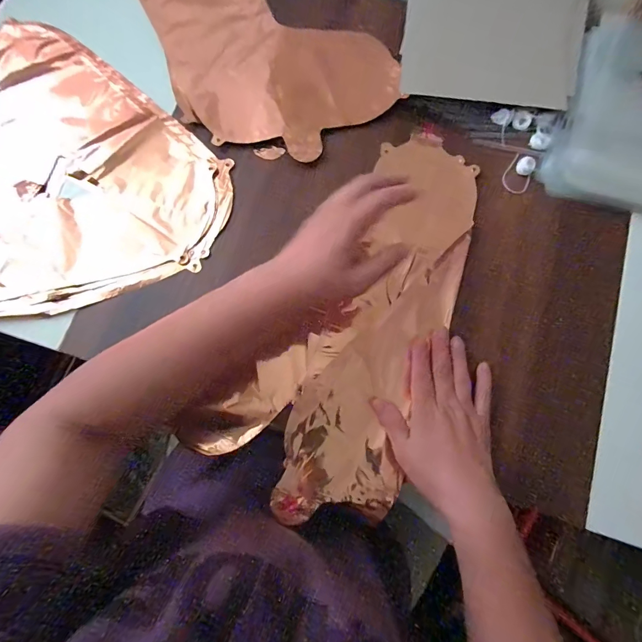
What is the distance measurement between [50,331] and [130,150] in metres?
0.227

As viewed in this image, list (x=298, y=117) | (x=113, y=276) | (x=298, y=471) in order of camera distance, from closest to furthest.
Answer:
(x=298, y=471) < (x=113, y=276) < (x=298, y=117)

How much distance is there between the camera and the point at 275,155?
0.409 m

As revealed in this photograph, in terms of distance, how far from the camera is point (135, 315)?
0.373 m

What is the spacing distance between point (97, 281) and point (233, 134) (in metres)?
0.230

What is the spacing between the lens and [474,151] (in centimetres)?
41.2

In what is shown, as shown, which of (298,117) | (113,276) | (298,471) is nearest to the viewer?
(298,471)

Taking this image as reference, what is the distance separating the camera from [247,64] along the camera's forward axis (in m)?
0.433

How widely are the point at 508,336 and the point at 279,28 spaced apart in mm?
479

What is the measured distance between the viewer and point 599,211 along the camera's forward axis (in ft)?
1.307

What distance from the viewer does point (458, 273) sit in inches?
14.83

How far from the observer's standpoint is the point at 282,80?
0.425m

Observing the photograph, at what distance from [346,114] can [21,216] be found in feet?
1.285

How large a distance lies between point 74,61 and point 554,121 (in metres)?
0.592

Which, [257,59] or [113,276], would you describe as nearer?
[113,276]

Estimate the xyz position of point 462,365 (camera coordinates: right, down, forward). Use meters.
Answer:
(0.144, 0.045, 0.349)

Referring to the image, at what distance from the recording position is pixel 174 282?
379 millimetres

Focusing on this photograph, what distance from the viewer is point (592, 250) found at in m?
0.380

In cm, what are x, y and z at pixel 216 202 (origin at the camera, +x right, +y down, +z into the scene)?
(-12.0, -13.7, 39.6)

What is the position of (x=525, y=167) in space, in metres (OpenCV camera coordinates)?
(0.237, -0.178, 0.400)

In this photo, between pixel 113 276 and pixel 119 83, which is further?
pixel 119 83

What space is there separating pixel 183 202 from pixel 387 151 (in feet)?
0.811
